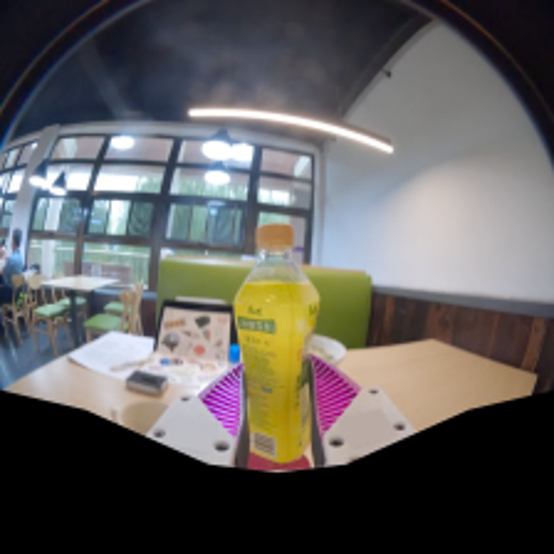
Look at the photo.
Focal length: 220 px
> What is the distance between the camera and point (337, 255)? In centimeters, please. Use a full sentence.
The distance between the lens and point (337, 255) is 249.3 centimeters.
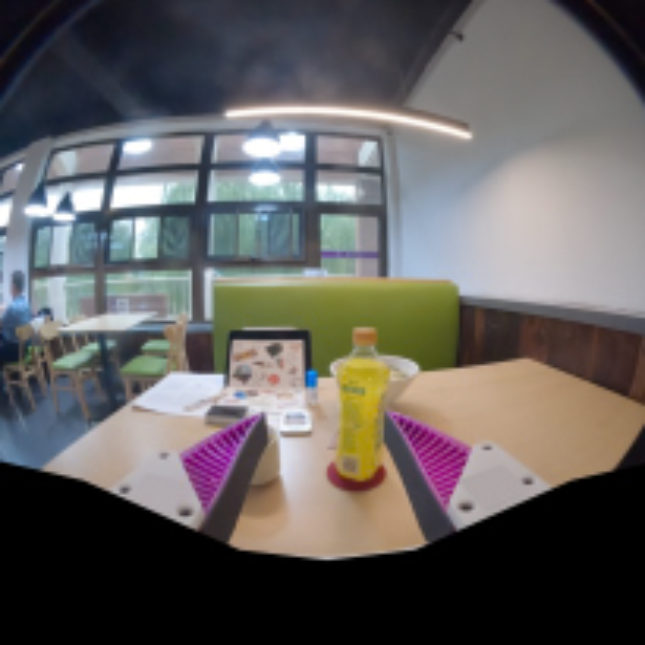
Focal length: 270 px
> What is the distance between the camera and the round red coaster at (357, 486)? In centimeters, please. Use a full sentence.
The distance between the lens and the round red coaster at (357, 486) is 33.5 centimeters.
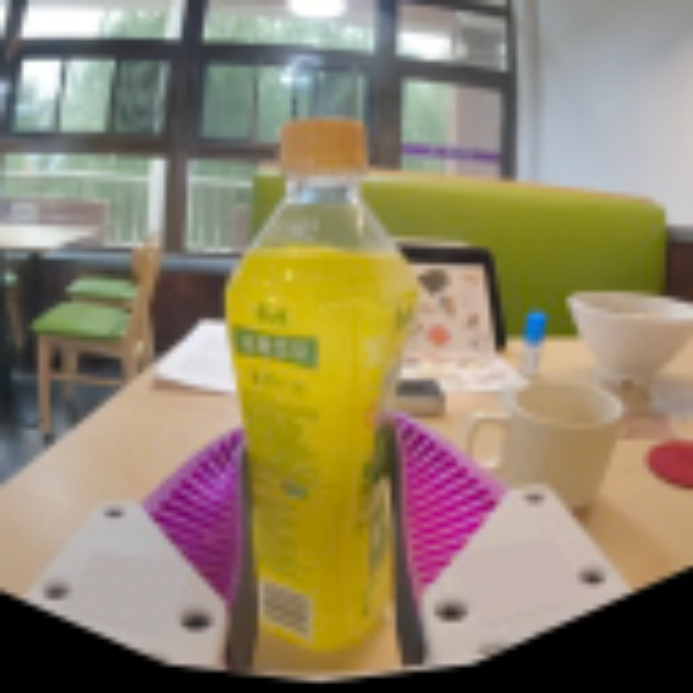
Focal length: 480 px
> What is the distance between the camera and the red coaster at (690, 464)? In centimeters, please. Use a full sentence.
The distance between the lens and the red coaster at (690, 464) is 32.7 centimeters.
